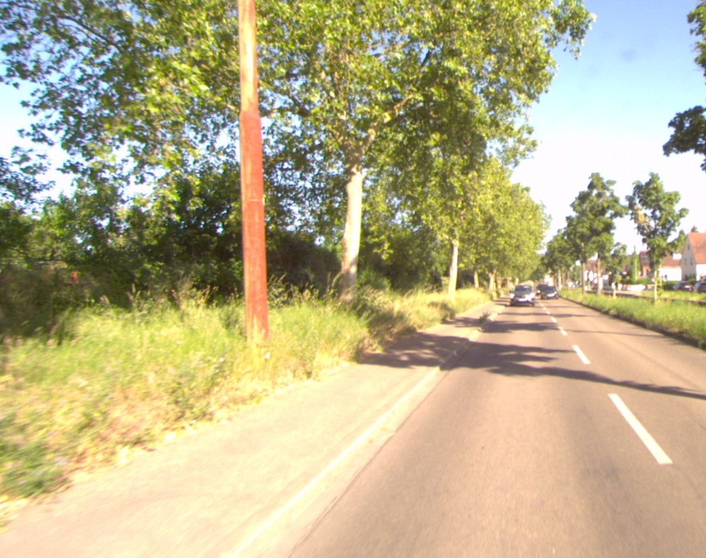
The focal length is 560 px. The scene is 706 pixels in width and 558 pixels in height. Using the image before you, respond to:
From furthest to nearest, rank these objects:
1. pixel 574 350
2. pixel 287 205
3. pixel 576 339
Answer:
1. pixel 287 205
2. pixel 576 339
3. pixel 574 350

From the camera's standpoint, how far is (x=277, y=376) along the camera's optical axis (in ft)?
27.6

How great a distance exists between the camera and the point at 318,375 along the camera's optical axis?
971 centimetres

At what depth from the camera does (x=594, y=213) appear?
3900cm

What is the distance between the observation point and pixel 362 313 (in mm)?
14973

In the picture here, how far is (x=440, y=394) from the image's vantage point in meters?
8.59

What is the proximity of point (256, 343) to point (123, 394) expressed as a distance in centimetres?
357

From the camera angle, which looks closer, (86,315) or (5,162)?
(5,162)

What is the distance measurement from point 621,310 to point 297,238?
13.9m

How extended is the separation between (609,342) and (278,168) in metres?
12.2

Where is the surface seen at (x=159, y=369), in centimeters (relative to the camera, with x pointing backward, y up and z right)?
(-671, -96, -186)

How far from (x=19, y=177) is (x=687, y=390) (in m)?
13.0

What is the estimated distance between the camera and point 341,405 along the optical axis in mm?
7820

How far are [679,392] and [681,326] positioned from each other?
7.10 meters

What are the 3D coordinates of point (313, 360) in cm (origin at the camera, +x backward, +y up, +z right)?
(-933, -129, -48)

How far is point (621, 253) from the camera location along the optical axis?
97.6 ft

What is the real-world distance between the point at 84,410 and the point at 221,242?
16.7 metres

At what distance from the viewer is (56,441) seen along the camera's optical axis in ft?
17.3

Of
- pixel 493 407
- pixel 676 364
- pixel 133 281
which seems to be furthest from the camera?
pixel 133 281

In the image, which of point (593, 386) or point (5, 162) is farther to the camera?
point (5, 162)

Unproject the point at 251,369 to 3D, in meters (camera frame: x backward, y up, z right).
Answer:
(-8.22, -1.22, -1.21)

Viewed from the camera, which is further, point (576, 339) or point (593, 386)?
point (576, 339)

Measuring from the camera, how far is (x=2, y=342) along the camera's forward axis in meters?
12.5
